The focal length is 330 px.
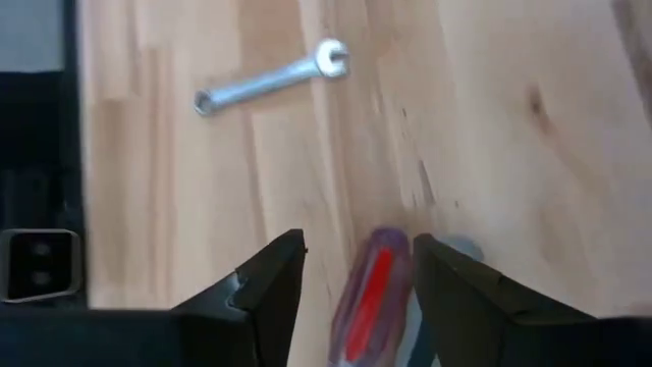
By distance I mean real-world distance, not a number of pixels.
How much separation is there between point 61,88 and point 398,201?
0.284 metres

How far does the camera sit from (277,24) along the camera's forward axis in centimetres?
23.1

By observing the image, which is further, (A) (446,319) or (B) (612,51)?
(B) (612,51)

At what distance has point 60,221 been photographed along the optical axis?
23.3 cm

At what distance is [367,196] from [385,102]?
0.060 metres

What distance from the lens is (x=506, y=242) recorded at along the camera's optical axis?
0.591 feet

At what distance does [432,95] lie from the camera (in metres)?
0.201

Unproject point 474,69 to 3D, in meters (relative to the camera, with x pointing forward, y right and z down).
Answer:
(0.198, 0.089, -0.069)

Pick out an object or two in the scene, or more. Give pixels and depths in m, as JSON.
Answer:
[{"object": "wrench", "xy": [270, 77], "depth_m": 0.225}, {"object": "red screwdriver handle", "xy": [372, 297], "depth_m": 0.175}]

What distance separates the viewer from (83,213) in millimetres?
246

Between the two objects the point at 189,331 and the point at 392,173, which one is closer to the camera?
the point at 189,331

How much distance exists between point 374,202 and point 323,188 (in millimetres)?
33

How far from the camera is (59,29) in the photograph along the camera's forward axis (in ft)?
0.900

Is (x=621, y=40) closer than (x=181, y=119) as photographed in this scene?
Yes

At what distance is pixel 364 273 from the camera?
183mm

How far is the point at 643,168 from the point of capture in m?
0.171

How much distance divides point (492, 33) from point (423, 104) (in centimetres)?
6.0

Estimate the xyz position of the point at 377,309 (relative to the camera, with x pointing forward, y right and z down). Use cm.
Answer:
(17.3, 2.6, 6.6)
